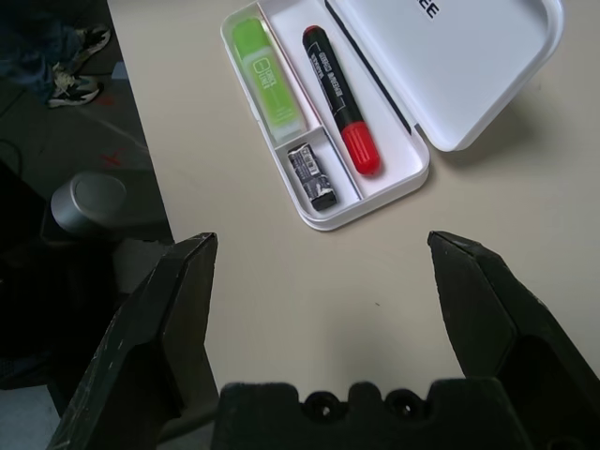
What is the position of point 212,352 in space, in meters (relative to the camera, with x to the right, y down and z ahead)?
(-0.049, 0.077, 0.222)

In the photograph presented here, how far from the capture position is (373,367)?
7.72 inches

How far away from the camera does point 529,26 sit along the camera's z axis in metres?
0.154

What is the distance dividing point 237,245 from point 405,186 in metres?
0.111

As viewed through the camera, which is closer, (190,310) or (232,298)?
(190,310)

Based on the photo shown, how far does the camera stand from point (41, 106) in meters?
1.380

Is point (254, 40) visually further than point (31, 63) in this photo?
No

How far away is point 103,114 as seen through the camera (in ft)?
4.221

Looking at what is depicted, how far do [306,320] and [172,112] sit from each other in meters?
0.195

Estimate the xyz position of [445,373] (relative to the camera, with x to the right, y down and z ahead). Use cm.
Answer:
(7.7, 7.5, 18.7)

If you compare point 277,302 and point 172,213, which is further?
point 172,213

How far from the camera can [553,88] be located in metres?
0.220

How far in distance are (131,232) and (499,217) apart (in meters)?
0.409

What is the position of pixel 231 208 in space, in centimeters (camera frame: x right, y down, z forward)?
(-4.3, -1.1, 25.1)

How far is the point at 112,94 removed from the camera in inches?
51.43

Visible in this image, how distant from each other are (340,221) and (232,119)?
0.117 metres

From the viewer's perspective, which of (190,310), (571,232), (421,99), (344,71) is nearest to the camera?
(190,310)

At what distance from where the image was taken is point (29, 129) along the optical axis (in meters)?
1.360

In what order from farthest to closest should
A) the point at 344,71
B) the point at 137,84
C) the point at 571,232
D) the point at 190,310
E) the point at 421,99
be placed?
the point at 137,84
the point at 344,71
the point at 421,99
the point at 571,232
the point at 190,310

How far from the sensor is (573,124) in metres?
0.210

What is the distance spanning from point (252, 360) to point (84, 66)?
4.978 ft

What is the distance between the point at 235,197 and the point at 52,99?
140.6cm

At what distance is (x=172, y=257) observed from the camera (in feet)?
0.323
